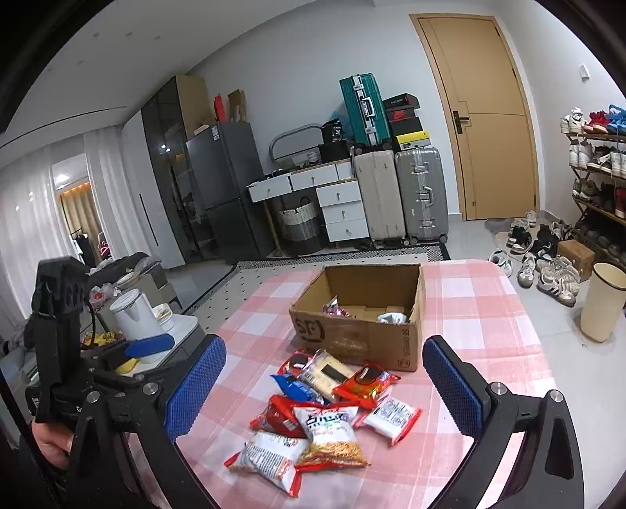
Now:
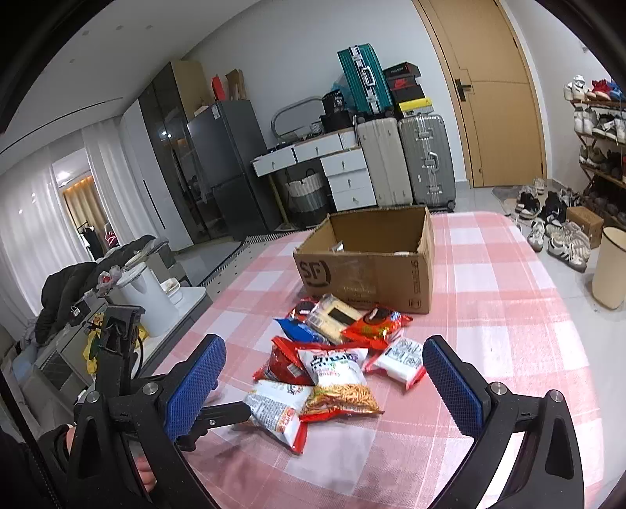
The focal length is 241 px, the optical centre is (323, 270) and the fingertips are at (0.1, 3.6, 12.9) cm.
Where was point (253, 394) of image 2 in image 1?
[252, 445]
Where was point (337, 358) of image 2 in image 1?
[330, 418]
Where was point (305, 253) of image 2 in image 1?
[300, 311]
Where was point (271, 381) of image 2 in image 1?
[269, 433]
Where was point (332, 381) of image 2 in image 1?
[326, 439]
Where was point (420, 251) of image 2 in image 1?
[412, 321]
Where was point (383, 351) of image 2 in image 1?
[371, 410]
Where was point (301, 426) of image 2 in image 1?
[297, 475]
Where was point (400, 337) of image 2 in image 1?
[388, 396]
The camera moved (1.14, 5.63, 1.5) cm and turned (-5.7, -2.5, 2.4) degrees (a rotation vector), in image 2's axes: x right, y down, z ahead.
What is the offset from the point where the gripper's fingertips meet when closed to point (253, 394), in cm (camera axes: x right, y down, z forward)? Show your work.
Match in image 1: (252, 445)
Lens distortion: too large to triangulate
Depth ≈ 24.5 cm
Right of the camera ≈ -8.2 cm
Down from the camera ≈ 14.3 cm
From the fingertips = (right, down, depth) - fingertips = (-8.2, 14.3, 24.5) - (0.1, 3.6, 12.9) = (-8.3, 10.7, 11.6) cm
Between the fingers? no
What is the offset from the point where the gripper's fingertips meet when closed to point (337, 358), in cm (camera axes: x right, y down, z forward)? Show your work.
Match in image 1: (330, 418)
Lens distortion: too large to triangulate
Depth ≈ 25.4 cm
Right of the camera ≈ 1.5 cm
Down from the camera ≈ 9.6 cm
From the fingertips = (right, down, depth) - fingertips = (1.5, 9.6, 25.4) - (0.1, 3.6, 12.9) = (1.4, 6.0, 12.5) cm
Between the fingers? no
